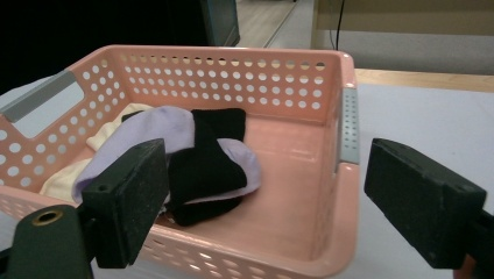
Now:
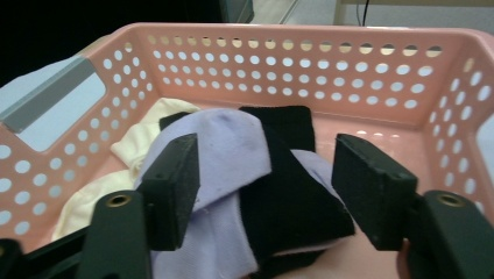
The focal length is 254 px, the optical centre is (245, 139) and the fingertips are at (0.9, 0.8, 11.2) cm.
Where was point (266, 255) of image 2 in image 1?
[181, 202]
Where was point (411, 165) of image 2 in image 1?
[313, 150]
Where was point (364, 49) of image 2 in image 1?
[274, 64]
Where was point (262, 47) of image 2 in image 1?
[205, 63]
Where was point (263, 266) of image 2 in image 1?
[186, 214]
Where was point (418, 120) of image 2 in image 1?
[323, 118]
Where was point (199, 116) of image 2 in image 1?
[149, 111]
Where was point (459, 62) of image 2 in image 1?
[335, 73]
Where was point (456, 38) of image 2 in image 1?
[330, 57]
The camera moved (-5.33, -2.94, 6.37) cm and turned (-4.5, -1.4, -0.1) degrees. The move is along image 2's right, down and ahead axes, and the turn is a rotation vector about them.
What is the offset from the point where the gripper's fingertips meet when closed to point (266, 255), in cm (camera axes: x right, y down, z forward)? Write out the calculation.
Same point in image 1: (181, 202)
Lens distortion: small
With the camera's turn undone = (181, 202) rotated by (4.5, 1.4, 0.1) degrees = (188, 181)
Parallax in x = 188 − 266 = -78 px
Pixels from centre = 188 − 245 = -57 px
Depth = (focal length × move right − pixels from centre × move ahead) / parallax = (254 × (-5.33) − (-57) × 6.37) / (-78) = (-1353.82 − (-363.09)) / (-78) = -990.73 / (-78) = 12.7 cm
Right of the camera = (x − centre x) × depth / focal length = (266 − 245) × 12.7 / 254 = 1.1 cm
Down from the camera = (y − centre y) × depth / focal length = (255 − 139) × 12.7 / 254 = 5.8 cm
Offset = (right, down, depth) − fingertips = (1.1, 5.8, 12.7) − (0.9, 0.8, 11.2) = (0.2, 5.0, 1.5) cm
Is that point where the fingertips would close? no
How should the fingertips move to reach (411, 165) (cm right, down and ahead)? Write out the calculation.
Same point in image 1: (313, 150)
Lens distortion: small
With the camera's turn undone = (313, 150) rotated by (4.5, 1.4, 0.1) degrees = (320, 130)
Parallax in x = 320 − 411 = -91 px
Pixels from centre = 320 − 245 = 75 px
Depth = (focal length × move right − pixels from centre × move ahead) / parallax = (254 × (-5.33) − 75 × 6.37) / (-91) = (-1353.82 − 477.75) / (-91) = -1831.57 / (-91) = 20.1 cm
Right of the camera ≈ 13.3 cm
Down from the camera ≈ 2.1 cm
Offset = (right, down, depth) − fingertips = (13.3, 2.1, 20.1) − (0.9, 0.8, 11.2) = (12.4, 1.3, 8.9) cm
Is that point where the fingertips would close? no
